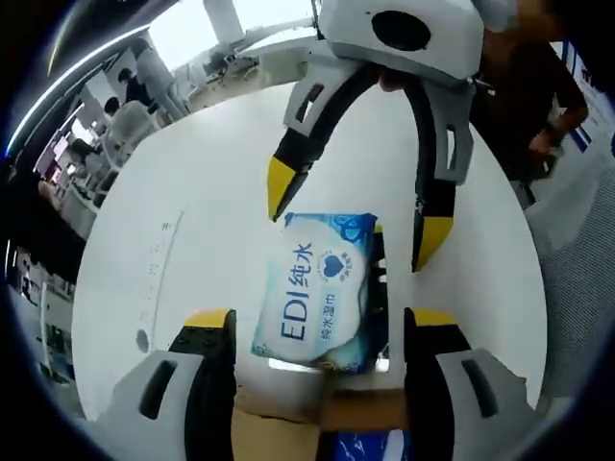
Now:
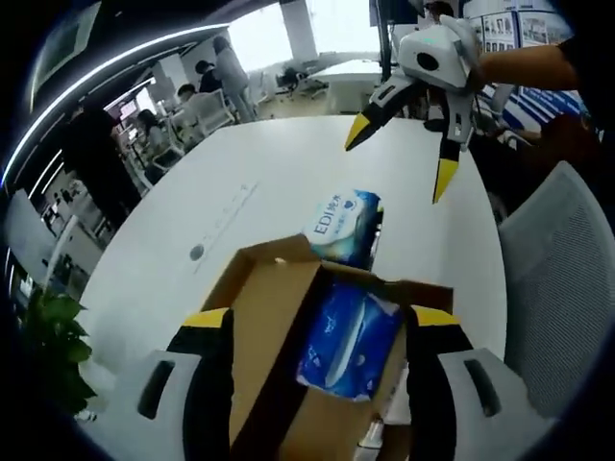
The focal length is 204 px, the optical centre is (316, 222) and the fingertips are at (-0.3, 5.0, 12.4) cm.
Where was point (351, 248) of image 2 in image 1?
[357, 352]
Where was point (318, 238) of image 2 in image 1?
[294, 349]
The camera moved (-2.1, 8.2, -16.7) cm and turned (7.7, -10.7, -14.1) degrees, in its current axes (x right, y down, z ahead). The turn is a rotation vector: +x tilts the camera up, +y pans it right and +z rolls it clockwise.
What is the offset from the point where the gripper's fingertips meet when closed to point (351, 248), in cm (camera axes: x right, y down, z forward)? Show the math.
Match in image 1: (357, 352)
Lens distortion: too large to triangulate
Depth by eye ≈ 27.1 cm
Right of the camera = (x - centre x) · depth / focal length = (351 - 316) · 27.1 / 204 = 4.6 cm
Down from the camera = (y - centre y) · depth / focal length = (248 - 222) · 27.1 / 204 = 3.5 cm
Offset = (right, down, depth) - fingertips = (4.6, 3.5, 27.1) - (-0.3, 5.0, 12.4) = (4.9, -1.5, 14.7) cm
Is that point where the fingertips would close? no
